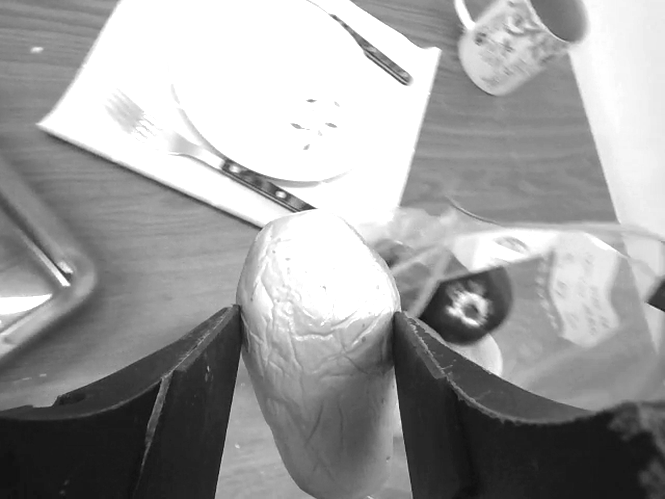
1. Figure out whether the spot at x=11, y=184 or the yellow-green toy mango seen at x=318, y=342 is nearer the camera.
the yellow-green toy mango seen at x=318, y=342
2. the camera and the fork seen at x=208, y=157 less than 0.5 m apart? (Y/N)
Y
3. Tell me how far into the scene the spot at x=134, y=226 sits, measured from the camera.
around 0.324 m
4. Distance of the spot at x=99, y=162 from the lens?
around 0.323 m
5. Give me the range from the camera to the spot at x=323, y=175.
around 0.395 m
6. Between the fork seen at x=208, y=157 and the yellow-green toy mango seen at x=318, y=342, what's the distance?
around 0.273 m
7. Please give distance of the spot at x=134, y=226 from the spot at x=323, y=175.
around 0.174 m
